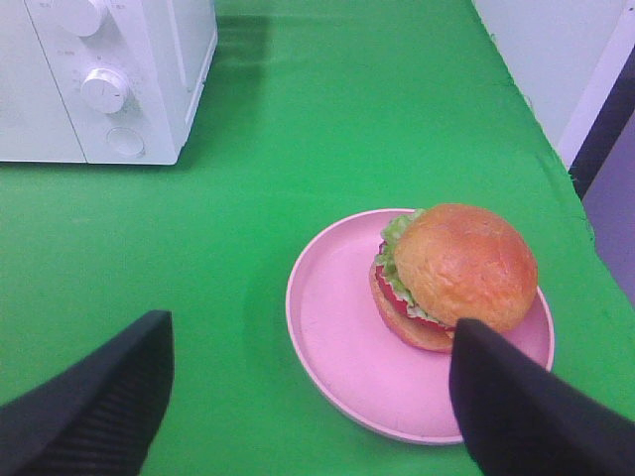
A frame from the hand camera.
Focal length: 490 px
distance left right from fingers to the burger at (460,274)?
right 3.9 inches
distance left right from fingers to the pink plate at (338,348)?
right 0.8 inches
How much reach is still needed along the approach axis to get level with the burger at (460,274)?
around 7.5 inches
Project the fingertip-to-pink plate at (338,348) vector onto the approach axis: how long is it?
around 8.5 inches
